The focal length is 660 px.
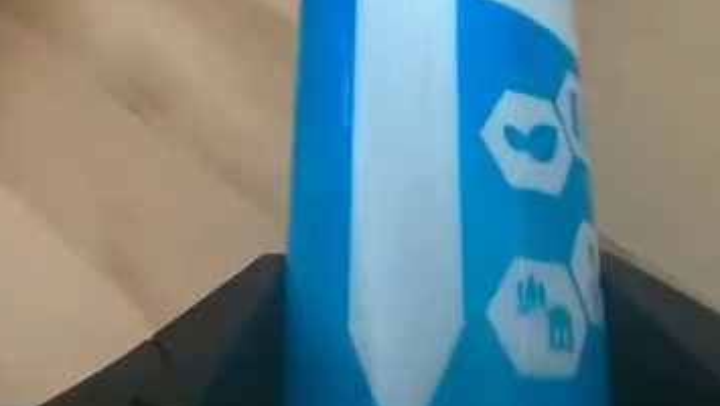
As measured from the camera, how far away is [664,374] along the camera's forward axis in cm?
7.5

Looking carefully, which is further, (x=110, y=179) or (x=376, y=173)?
(x=110, y=179)

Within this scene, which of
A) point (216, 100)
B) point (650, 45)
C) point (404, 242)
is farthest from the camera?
point (216, 100)

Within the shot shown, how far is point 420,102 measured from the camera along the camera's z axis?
0.271 ft

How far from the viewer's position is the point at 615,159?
154 mm

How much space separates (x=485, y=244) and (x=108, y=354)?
0.158 m

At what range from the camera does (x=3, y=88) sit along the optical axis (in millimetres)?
215

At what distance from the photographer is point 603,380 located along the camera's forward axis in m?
0.086

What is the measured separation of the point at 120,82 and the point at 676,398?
0.177 meters

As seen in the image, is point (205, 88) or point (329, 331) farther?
point (205, 88)

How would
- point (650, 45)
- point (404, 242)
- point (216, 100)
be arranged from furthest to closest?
1. point (216, 100)
2. point (650, 45)
3. point (404, 242)

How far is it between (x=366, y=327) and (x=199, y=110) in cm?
13.0

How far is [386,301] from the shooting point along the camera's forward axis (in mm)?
77

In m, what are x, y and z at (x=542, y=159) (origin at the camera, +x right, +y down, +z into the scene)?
(0.023, -0.006, 0.083)

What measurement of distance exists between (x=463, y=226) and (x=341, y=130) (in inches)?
0.82

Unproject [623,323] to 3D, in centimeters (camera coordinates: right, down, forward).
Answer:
(3.4, 1.5, 8.4)

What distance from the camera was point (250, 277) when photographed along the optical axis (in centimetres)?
9.5

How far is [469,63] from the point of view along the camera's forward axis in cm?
8.4

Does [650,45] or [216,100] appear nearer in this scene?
[650,45]

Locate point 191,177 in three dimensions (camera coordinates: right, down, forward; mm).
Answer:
(-49, -8, 191)

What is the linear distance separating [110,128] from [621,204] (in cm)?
14.8

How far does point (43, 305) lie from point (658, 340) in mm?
188

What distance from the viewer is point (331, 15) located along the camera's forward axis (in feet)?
0.305
